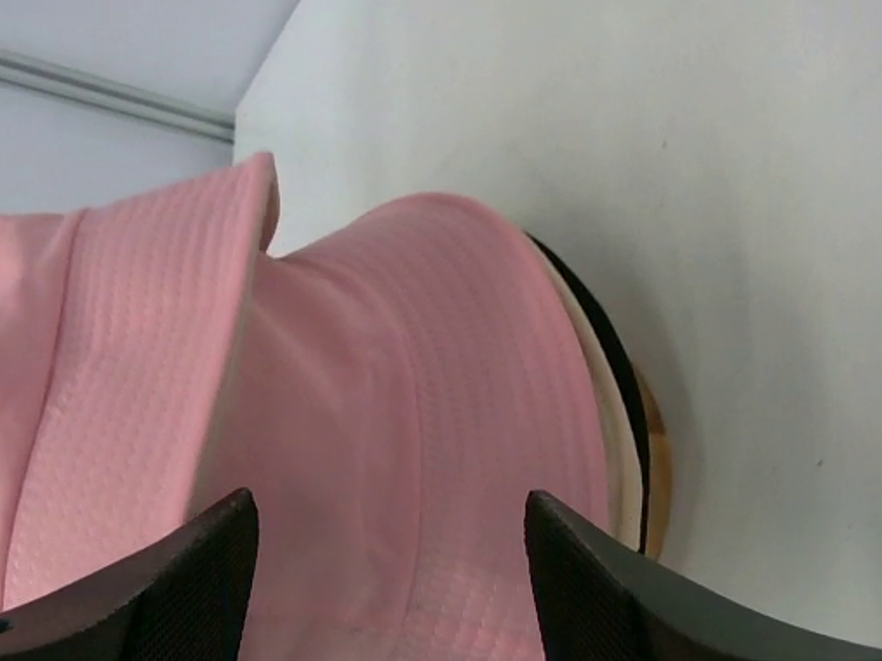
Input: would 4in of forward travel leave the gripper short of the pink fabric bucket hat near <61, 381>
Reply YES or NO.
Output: NO
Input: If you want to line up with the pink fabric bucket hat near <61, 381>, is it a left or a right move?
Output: left
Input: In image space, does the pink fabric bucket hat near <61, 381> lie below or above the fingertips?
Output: above
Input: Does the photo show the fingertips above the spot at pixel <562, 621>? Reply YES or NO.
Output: YES
